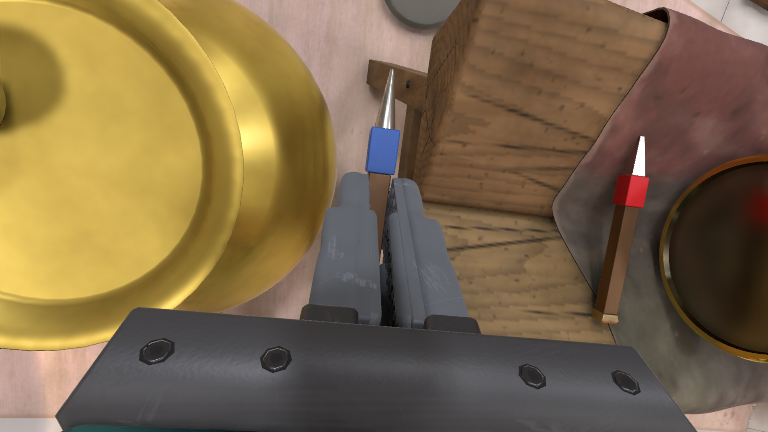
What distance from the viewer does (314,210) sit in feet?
1.218

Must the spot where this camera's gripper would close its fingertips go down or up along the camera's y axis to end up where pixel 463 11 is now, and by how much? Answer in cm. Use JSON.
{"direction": "up", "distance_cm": 10.7}

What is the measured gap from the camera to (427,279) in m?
0.095

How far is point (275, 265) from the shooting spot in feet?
1.205

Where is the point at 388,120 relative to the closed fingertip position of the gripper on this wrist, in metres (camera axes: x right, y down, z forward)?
(0.005, -0.034, -0.006)

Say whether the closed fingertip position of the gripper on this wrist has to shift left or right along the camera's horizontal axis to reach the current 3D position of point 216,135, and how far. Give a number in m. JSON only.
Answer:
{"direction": "left", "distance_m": 0.094}

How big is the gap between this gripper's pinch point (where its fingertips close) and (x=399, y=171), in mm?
257

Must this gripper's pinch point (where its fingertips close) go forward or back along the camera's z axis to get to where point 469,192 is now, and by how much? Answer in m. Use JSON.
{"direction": "forward", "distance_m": 0.092}

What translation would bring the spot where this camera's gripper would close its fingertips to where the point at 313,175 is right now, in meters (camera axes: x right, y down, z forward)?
(-0.065, -0.035, 0.203)

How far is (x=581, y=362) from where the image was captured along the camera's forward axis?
6.8 centimetres

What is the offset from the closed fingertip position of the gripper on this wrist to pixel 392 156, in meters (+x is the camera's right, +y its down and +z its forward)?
(0.007, -0.019, -0.006)

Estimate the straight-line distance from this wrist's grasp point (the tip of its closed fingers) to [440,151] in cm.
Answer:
9.1

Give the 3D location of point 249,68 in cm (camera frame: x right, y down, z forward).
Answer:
(-11.3, -12.3, 30.8)

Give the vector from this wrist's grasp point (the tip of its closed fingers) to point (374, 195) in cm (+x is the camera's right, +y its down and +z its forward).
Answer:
(0.0, -0.4, -0.4)

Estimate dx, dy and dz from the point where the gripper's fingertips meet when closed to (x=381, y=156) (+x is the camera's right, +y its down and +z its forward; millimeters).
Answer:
(3, -19, -7)

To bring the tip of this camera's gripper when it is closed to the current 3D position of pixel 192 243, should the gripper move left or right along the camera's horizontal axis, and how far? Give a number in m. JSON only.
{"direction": "left", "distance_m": 0.114}

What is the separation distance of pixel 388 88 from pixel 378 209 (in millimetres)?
49

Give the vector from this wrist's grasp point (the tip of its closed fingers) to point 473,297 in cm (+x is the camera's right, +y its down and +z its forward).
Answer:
(6.0, 5.6, 7.7)
